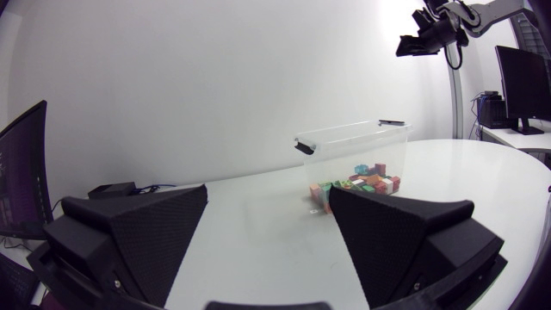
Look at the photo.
<question>What distance separates the white table seen at (257, 226) from the camera?</question>
<answer>Roughly 42.1 centimetres</answer>
<question>Find the depth of the spot at (283, 232).</question>
<answer>Roughly 37.9 centimetres</answer>
<question>distance the white table seen at (257, 226) and the spot at (219, 271)</question>
<answer>Roughly 15.8 centimetres</answer>
